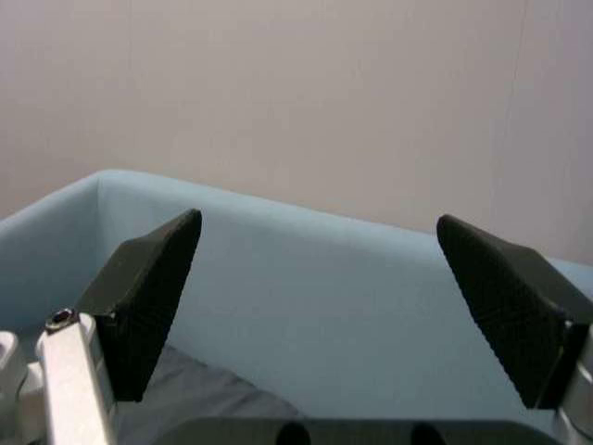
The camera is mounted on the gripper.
So how far is point (397, 76) from point (94, 128) (inches)? Format: JSON
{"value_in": 43.3}
Give me the range from the camera to point (252, 91). Report lengths in inches. Format: JSON
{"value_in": 34.7}
Depth reading at point (99, 247) (inches)? Format: JSON
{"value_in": 39.9}
how far away is point (561, 28) from the camera in this shot
Report lengths in inches. Format: JSON
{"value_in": 24.0}
Give me the depth of point (535, 416). Report lengths in inches. Format: JSON
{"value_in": 23.0}
Work out whether point (94, 128) or point (42, 295) is the more distant one. Format: JSON
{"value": "point (94, 128)"}
Now find how far point (561, 28) is from point (252, 91). Report lengths in inches. Format: JSON
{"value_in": 28.3}
Find out if point (397, 76) is farther than 41 in from the camera
Format: JSON
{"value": false}
